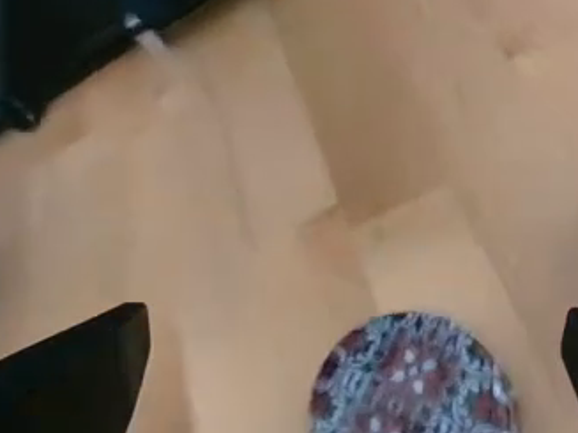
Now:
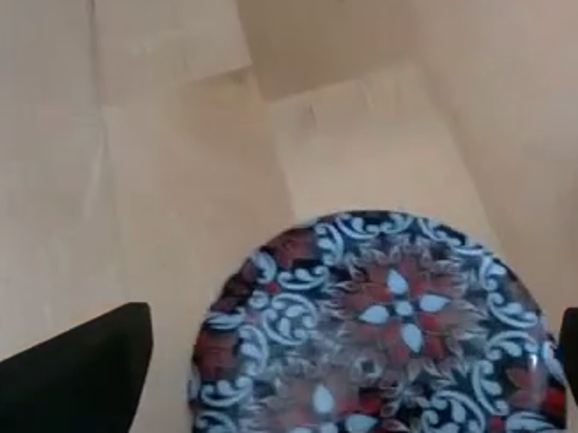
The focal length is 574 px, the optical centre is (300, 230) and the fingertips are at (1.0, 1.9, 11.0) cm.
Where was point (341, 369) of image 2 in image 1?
[382, 408]
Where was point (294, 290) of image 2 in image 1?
[355, 367]
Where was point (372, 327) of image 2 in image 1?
[396, 384]
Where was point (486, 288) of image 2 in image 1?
[460, 354]
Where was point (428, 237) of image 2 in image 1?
[427, 326]
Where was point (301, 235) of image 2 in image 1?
[359, 333]
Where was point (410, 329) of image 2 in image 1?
[417, 382]
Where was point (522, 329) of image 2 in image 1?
[481, 376]
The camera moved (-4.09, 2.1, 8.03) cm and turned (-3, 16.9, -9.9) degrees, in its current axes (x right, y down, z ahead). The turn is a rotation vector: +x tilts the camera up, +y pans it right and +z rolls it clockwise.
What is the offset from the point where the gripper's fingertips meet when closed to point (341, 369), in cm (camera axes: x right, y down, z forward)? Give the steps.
In image 1: (382, 408)
Lens distortion: small
Without the rotation = (382, 408) rotated by (3, -16.9, 9.9) degrees = (183, 374)
Disparity in x = 183 - 341 = -158 px
Pixels from centre = 183 - 300 = -117 px
Depth = (focal length × move right - pixels from centre × move ahead) / disparity = (574 × (-4.09) - (-117) × 8.03) / (-158) = (-2347.66 - (-939.51)) / (-158) = -1408.15 / (-158) = 8.9 cm
Right of the camera = (x - centre x) × depth / focal length = (341 - 300) × 8.9 / 574 = 0.6 cm
Down from the camera = (y - centre y) × depth / focal length = (369 - 230) × 8.9 / 574 = 2.2 cm
Offset = (right, down, depth) - fingertips = (0.6, 2.2, 8.9) - (1.0, 1.9, 11.0) = (-0.4, 0.3, -2.1) cm
If I closed now, would that point be between the fingertips? yes
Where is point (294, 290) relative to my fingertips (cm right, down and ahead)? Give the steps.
In image 1: (355, 367)
Lens distortion: small
Without the rotation = (355, 367) rotated by (3, -16.9, 9.9) degrees = (163, 331)
Disparity in x = 163 - 294 = -131 px
Pixels from centre = 163 - 300 = -137 px
Depth = (focal length × move right - pixels from centre × move ahead) / disparity = (574 × (-4.09) - (-137) × 8.03) / (-131) = (-2347.66 - (-1100.11)) / (-131) = -1247.55 / (-131) = 9.5 cm
Right of the camera = (x - centre x) × depth / focal length = (294 - 300) × 9.5 / 574 = -0.1 cm
Down from the camera = (y - centre y) × depth / focal length = (290 - 230) × 9.5 / 574 = 1.0 cm
Offset = (right, down, depth) - fingertips = (-0.1, 1.0, 9.5) - (1.0, 1.9, 11.0) = (-1.1, -0.9, -1.5) cm
If I closed now, would that point be between the fingertips? maybe
